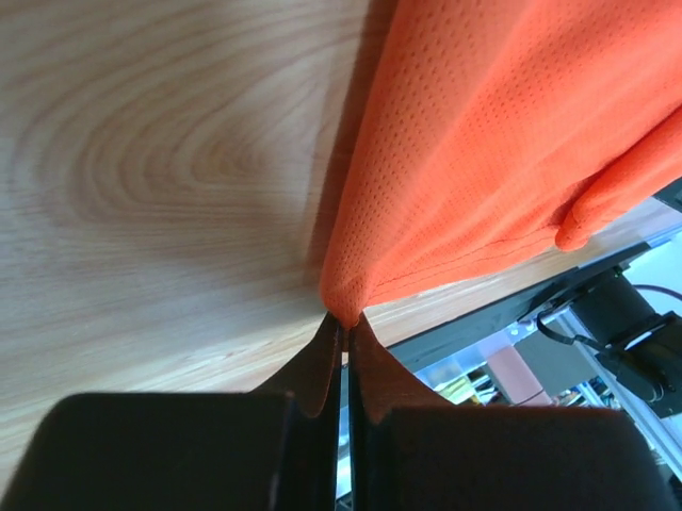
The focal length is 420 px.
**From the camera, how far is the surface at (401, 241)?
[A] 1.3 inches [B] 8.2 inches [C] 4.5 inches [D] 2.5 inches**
C

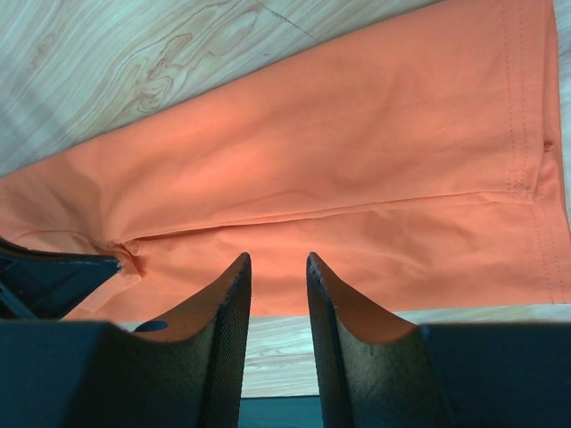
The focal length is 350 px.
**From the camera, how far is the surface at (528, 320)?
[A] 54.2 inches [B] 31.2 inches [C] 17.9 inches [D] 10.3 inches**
D

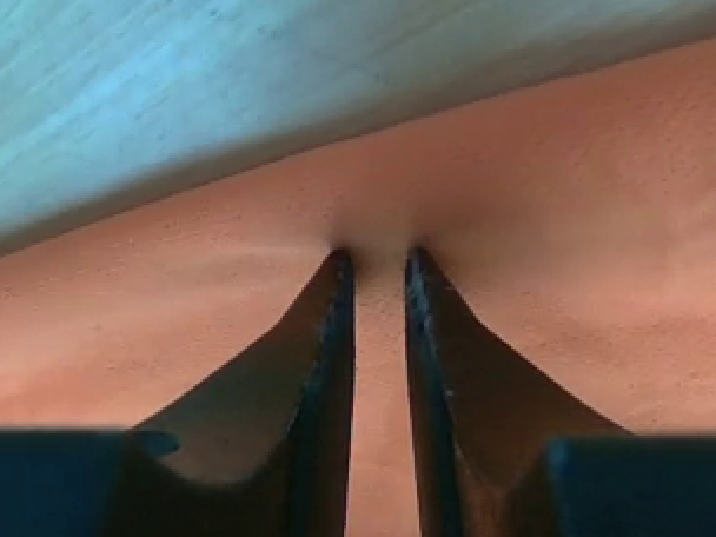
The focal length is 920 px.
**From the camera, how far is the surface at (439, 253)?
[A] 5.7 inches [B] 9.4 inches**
A

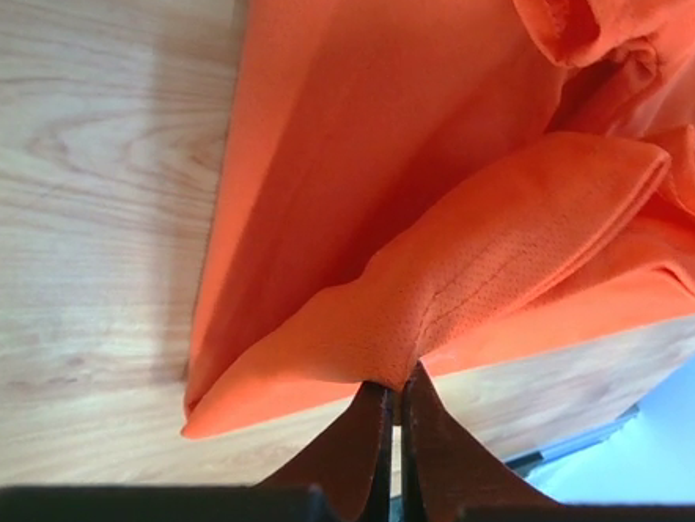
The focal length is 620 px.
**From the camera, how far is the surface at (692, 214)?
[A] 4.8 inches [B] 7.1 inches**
B

